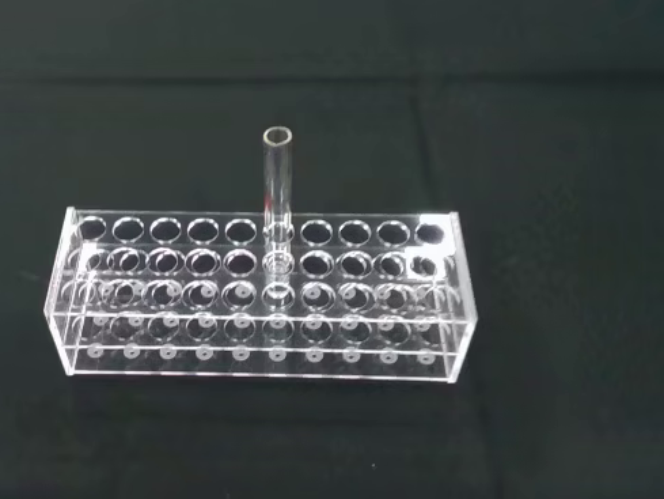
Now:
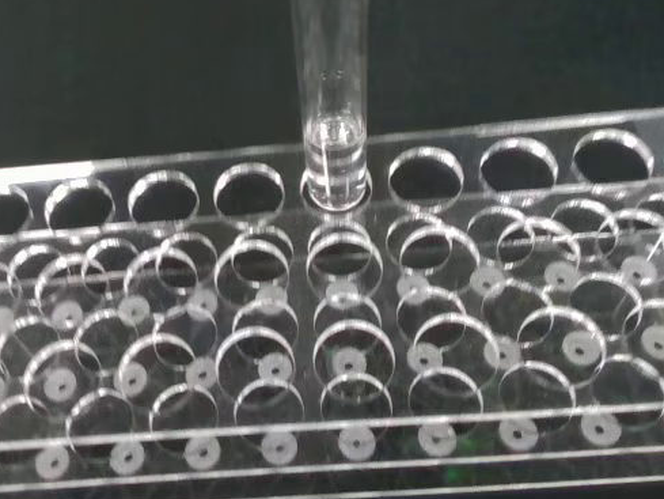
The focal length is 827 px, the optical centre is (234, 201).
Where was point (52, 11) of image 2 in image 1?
[115, 137]
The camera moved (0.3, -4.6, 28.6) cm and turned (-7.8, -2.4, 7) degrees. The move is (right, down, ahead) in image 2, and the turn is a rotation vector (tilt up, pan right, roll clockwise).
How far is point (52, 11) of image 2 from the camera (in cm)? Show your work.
Match in image 1: (115, 137)
Lens distortion: small
Corrected for the turn = (115, 137) rotated by (7.8, 2.4, -7) degrees = (134, 36)
Parallax in x = 134 - 52 = 82 px
Pixels from centre = 134 - 234 = -100 px
Depth = (focal length × move right - pixels from centre × move ahead) / parallax = (827 × 0.3 - (-100) × 28.6) / 82 = (248.1 - (-2860)) / 82 = 3108.1 / 82 = 37.9 cm
